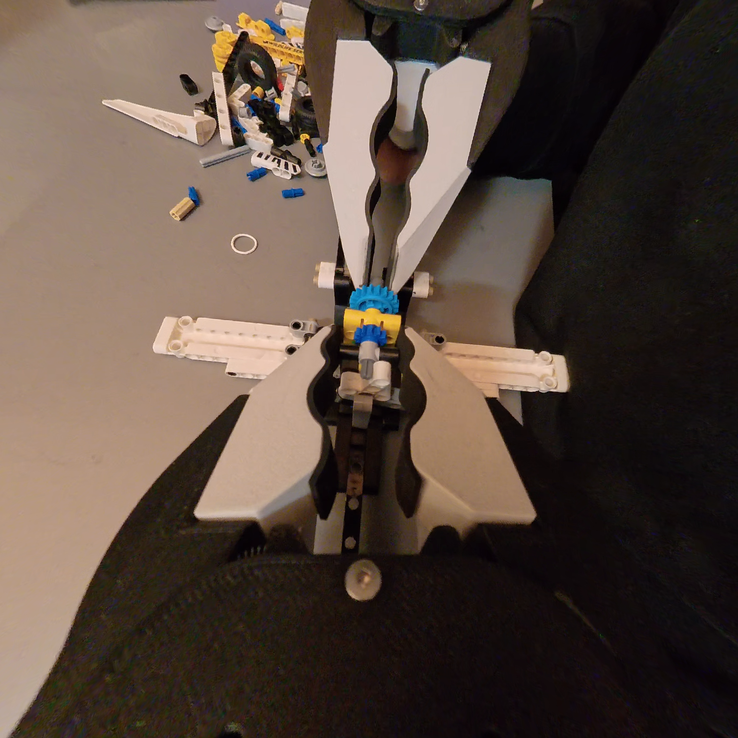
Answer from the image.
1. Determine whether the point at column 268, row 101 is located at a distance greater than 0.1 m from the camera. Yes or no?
Yes.
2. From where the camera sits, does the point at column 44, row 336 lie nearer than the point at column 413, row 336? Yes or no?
No.
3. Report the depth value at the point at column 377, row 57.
0.127 m.
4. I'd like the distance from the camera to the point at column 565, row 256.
0.181 m.
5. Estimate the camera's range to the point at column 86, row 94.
0.246 m.
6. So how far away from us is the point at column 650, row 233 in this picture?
0.138 m.
